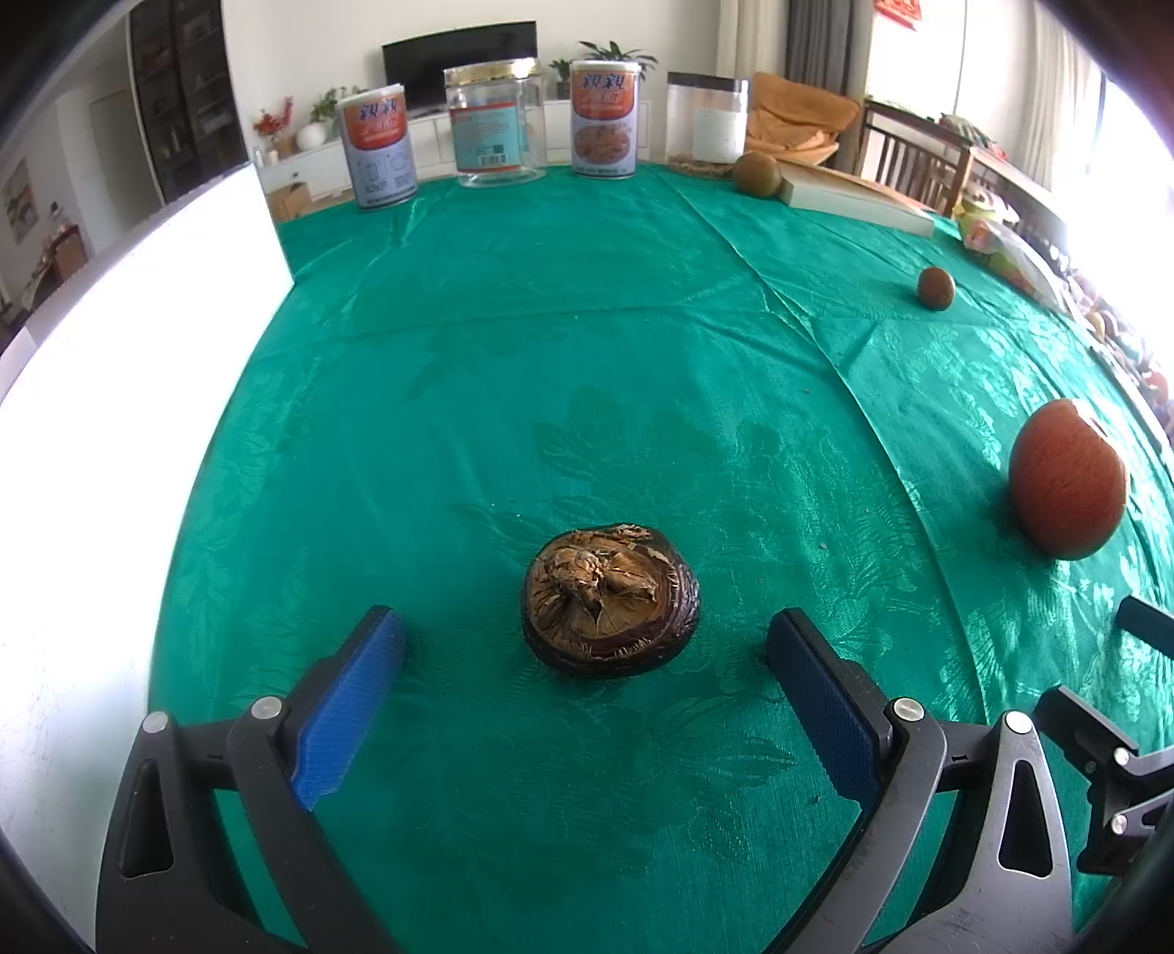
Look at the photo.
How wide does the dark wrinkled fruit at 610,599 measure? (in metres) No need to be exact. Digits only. 0.04
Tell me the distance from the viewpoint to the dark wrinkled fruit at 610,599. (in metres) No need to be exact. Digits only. 0.09
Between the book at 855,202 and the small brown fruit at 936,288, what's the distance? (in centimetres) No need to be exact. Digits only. 18
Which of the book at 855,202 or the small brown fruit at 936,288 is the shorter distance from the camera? small brown fruit
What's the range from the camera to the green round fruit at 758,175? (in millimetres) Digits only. 315
